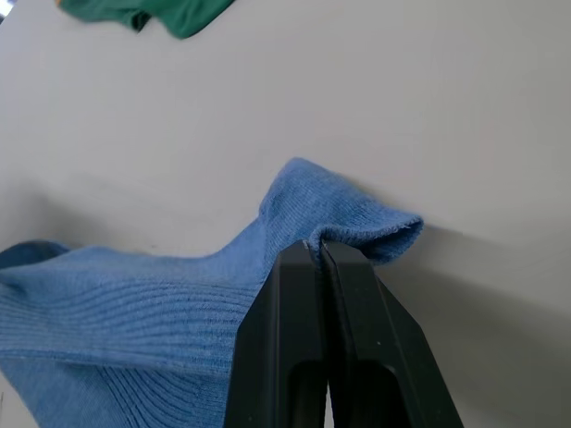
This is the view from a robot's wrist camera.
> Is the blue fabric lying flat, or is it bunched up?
The blue fabric is bunched up and creased.
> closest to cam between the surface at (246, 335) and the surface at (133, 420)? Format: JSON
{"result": "surface at (246, 335)"}
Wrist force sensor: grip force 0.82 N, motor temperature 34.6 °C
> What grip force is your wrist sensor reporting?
The grip force is 0.82 N.
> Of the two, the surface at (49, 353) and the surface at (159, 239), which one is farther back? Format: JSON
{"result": "surface at (159, 239)"}
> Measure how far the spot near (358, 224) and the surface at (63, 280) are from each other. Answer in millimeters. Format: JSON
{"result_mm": 136}
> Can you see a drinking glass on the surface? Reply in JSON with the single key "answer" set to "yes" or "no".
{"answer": "no"}
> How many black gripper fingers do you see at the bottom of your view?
Two fingers
